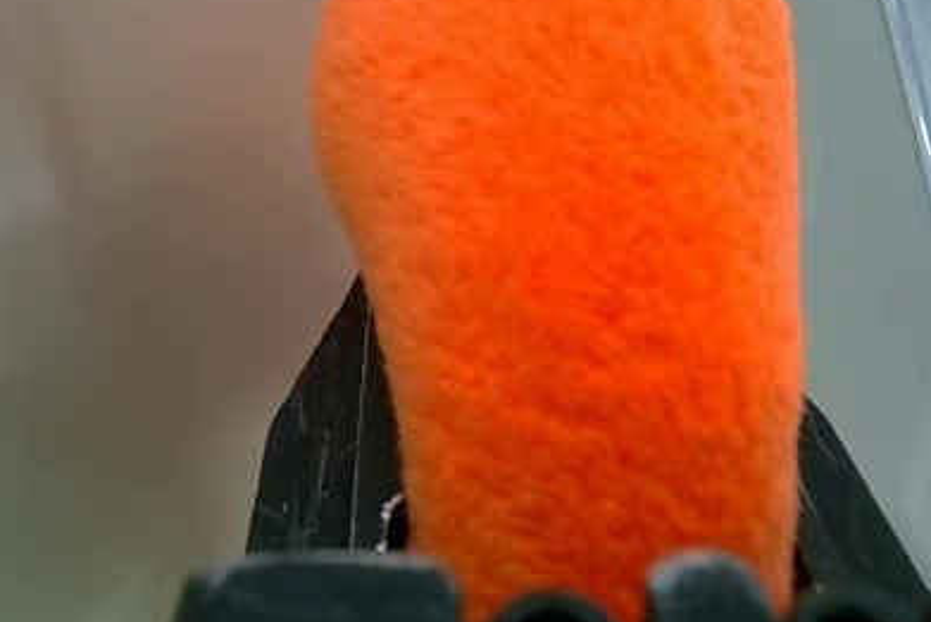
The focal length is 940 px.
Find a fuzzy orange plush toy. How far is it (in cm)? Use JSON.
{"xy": [558, 141], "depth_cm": 6.1}
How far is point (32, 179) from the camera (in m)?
0.09
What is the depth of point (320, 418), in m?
0.08
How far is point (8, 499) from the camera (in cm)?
8.6
